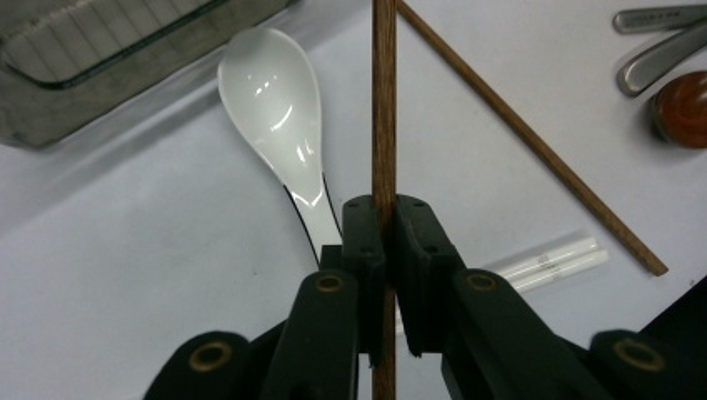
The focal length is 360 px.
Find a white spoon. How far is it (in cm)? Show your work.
Pixel: (269, 89)
Endpoints: (241, 32), (338, 226)
Apparent size = √((338 - 241)² + (226 - 32)²) = 217 px
Real size ≈ 9.5 cm
Depth = focal length × real size / apparent size = 360 × 9.5 / 217 = 15.8 cm
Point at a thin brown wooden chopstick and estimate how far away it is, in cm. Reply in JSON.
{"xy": [651, 262], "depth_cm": 19.3}
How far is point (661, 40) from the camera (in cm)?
20.7
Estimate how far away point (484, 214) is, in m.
0.18
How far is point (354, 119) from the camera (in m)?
0.18
